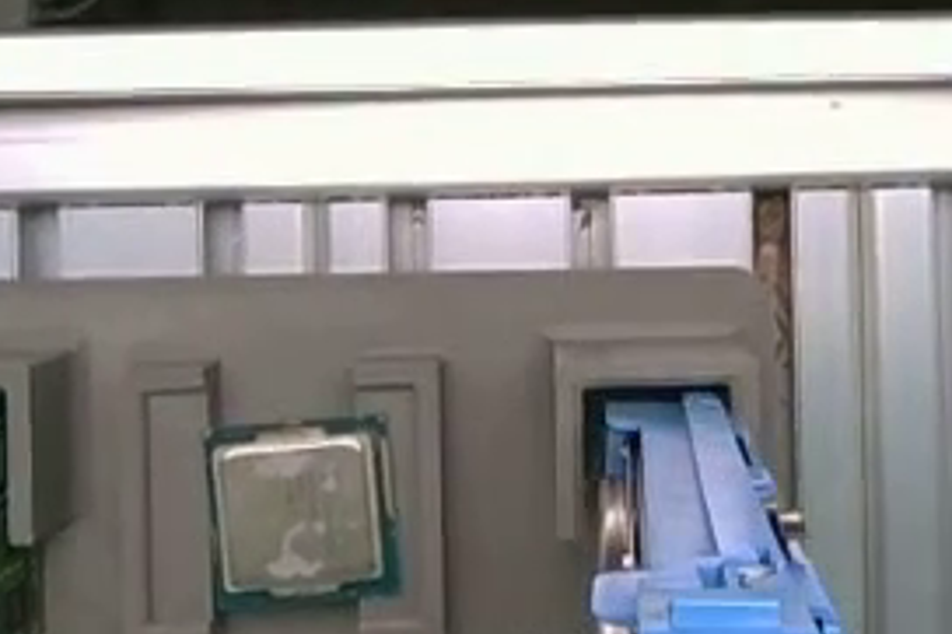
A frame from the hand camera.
If someone viewed this photo upside down, would the processor look higher than the grey fixture to them? Yes.
If the disk had been mistakenly moved to exactly where the grey fixture is, which way would it need to go back in the image, right or left? Right.
Camera's view: is leftward or rightward the way to push the grey fixture so it ends up touching the processor? Leftward.
Which direction should the disk be nudged, left or right, to bring it sideways toward the processor in the picture? Left.
Suppose the photo is turned upside down. Does the grey fixture end up nearer the bottom than the processor? Yes.
Sorting objects by depth in ascending order, with depth measured from the camera, which comes first, the disk or the grey fixture? The disk.
